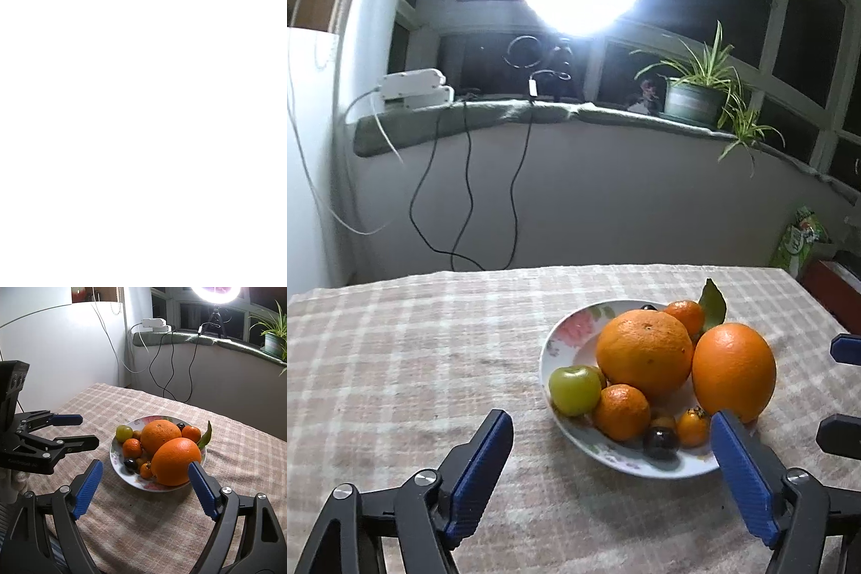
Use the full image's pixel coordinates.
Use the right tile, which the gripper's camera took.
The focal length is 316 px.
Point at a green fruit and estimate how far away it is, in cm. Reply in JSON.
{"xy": [575, 390], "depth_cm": 19.0}
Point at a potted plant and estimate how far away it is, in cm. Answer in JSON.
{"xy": [689, 99], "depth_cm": 56.7}
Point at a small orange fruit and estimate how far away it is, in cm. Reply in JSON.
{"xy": [692, 426], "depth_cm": 20.2}
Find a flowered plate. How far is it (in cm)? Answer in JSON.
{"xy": [562, 342], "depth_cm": 25.1}
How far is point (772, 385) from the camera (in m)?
0.197
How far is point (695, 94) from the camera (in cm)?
55.5
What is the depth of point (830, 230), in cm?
90.7
